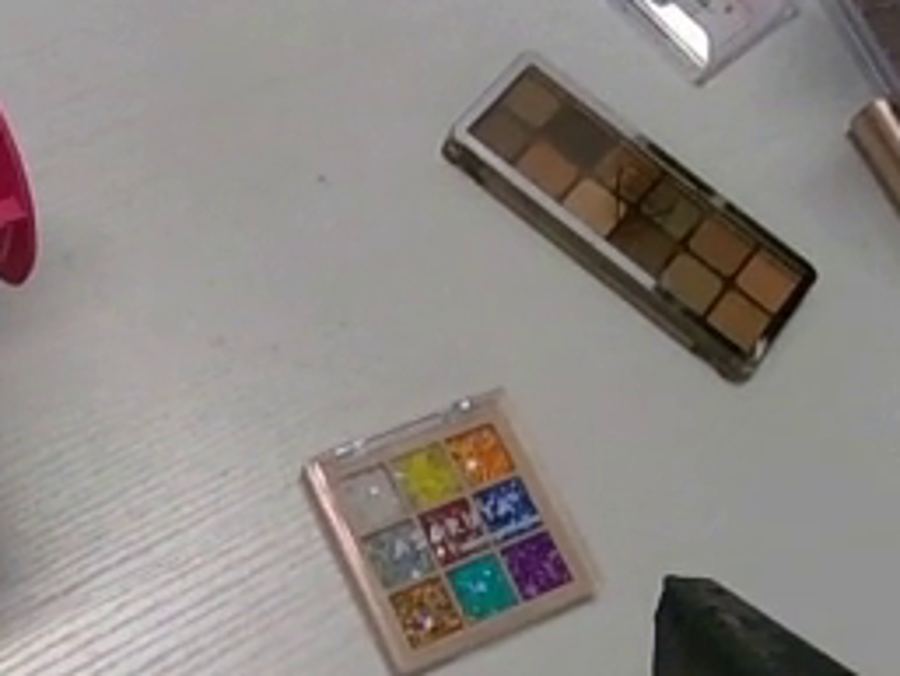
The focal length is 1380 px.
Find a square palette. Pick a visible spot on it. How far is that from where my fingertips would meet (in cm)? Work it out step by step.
Where the fingertips would meet: at (295, 606), depth ≈ 14.9 cm
Square palette: at (460, 551), depth ≈ 41.5 cm
Ahead = object depth − fingertip depth = 41.5 − 14.9 = 26.6 cm
Right of the fingertips ≈ 4.0 cm
Down from the fingertips ≈ 1.3 cm
Distance = √(ahead² + right² + down²) = √(26.6² + 4.0² + 1.3²) = 26.9 cm
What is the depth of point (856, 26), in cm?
53.0
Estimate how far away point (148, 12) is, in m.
0.470
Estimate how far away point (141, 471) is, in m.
0.409
